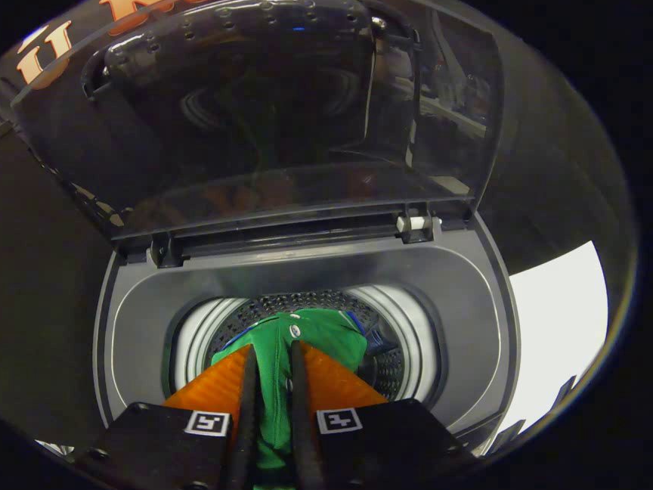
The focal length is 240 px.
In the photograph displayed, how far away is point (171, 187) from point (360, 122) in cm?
17.0

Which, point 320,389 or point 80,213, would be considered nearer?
point 320,389

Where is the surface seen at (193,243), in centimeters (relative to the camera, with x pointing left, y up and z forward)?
(14.0, 0.1, 23.1)

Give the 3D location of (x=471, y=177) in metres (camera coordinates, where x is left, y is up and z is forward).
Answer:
(-0.158, 0.078, 0.212)

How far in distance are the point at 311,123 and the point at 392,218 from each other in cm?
13.8

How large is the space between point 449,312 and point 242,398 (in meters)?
0.228

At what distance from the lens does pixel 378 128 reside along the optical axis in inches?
6.57

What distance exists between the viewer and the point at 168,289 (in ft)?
0.712

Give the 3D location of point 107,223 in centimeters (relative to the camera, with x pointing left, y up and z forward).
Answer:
(23.4, 2.8, 18.4)

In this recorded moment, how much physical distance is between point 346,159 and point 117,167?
0.660ft

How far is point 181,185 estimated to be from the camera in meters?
0.178

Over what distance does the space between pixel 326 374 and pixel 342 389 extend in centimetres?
1.6

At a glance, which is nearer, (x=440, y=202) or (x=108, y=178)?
(x=108, y=178)

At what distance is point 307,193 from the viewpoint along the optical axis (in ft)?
0.686

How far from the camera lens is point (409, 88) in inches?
5.42

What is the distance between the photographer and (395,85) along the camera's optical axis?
136mm

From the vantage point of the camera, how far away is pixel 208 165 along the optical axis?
169 mm

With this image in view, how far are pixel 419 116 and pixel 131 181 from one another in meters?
0.256

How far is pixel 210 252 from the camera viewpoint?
0.746 feet

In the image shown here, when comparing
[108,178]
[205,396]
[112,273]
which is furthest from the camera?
[112,273]

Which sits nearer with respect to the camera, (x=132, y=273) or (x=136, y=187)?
(x=136, y=187)

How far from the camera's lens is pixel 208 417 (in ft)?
0.184

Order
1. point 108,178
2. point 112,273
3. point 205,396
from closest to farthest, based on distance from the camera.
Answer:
point 205,396
point 108,178
point 112,273
